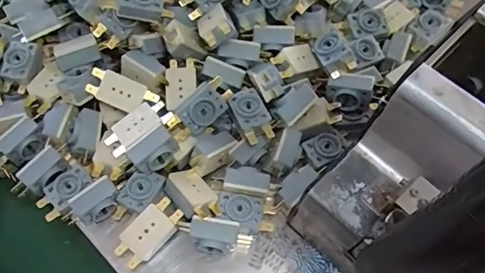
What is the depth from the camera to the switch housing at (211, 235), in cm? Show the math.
Edge pixels: (180, 230), (253, 236)
Physical size across the view ≈ 5.8 cm
Size in the image = √((253 − 180)² + (236 − 230)²) = 73 px
Focal length ≈ 410 px
Distance from the camera = focal length × physical size ÷ size in the image = 410 × 5.8 ÷ 73 = 32.6 cm
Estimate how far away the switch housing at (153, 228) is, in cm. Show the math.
Edge pixels: (126, 265), (181, 211)
Physical size across the view ≈ 6.1 cm
Size in the image = √((181 − 126)² + (265 − 211)²) = 77 px
Distance from the camera = focal length × physical size ÷ size in the image = 410 × 6.1 ÷ 77 = 32.5 cm
